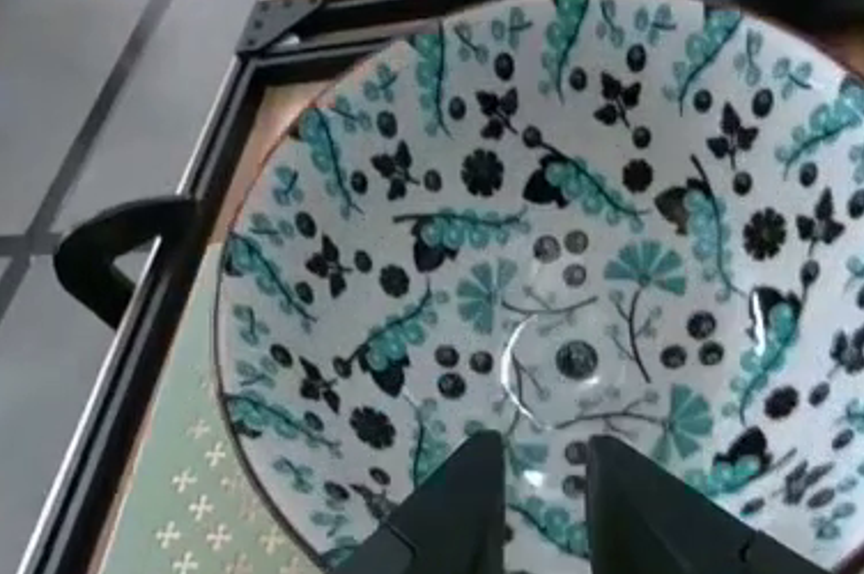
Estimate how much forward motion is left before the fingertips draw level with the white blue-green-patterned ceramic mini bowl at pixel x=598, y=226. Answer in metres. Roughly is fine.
approx. 0.07 m

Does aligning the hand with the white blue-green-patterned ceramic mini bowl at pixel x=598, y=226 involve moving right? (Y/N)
Y

